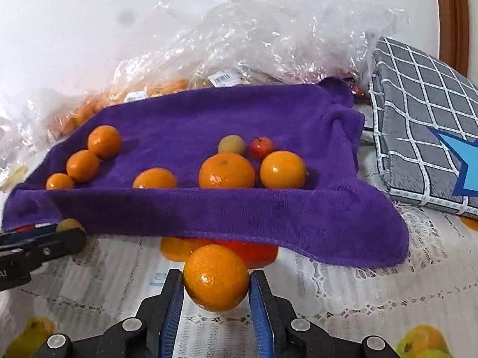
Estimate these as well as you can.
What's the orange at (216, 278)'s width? About 1.3 inches across.
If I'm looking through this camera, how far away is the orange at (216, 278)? 4.2 inches.
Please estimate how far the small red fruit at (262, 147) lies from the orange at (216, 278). Around 5.5 inches, point to point.
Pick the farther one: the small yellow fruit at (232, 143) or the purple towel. The small yellow fruit, it's more distant.
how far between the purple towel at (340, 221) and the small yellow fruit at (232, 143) That's roughly 4.9 inches.
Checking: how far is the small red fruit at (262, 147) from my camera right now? Depth: 8.3 inches.
